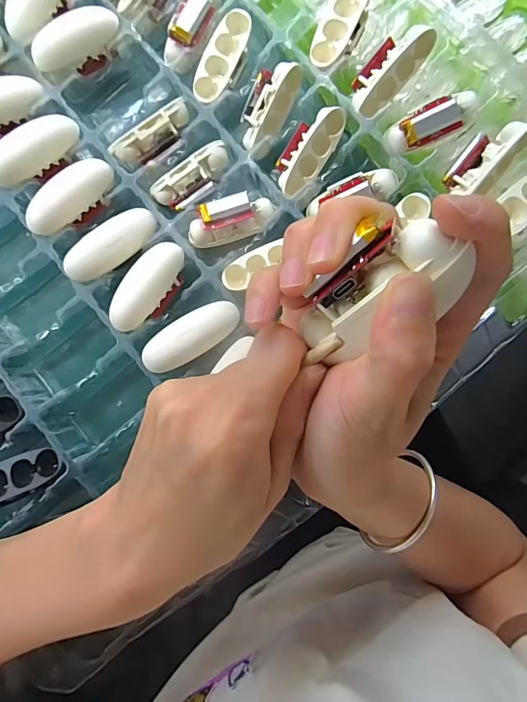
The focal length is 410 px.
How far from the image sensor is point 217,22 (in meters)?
0.27

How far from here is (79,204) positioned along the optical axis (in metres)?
0.28

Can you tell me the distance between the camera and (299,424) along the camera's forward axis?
0.15 metres

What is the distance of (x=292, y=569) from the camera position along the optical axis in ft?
1.11

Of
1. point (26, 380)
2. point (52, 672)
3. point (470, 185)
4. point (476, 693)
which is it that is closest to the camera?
point (476, 693)

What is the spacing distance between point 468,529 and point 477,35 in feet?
1.18

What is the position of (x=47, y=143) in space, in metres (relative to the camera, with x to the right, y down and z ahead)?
(-0.147, -0.145, 0.281)

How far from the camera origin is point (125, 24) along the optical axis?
11.02 inches

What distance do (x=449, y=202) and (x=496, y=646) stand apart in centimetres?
22.6

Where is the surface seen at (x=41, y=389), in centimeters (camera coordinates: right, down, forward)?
(-15.3, 2.4, 30.1)

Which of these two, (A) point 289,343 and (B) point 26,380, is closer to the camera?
(A) point 289,343

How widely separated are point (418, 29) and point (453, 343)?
22.1 centimetres

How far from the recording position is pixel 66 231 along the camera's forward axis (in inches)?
11.23

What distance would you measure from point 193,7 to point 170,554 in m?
0.33

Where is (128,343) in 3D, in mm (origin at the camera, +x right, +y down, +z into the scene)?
(-86, -7, 274)

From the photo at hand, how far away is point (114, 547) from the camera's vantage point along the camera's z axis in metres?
0.17

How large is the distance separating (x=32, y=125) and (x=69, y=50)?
0.07 meters

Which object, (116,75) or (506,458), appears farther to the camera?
(506,458)

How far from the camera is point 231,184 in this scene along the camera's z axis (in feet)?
0.92

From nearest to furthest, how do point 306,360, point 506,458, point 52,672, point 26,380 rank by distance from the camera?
point 306,360 → point 52,672 → point 26,380 → point 506,458

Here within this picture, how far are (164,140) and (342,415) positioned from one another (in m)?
0.25

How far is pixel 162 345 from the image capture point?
270 mm

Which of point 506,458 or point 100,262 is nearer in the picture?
point 100,262
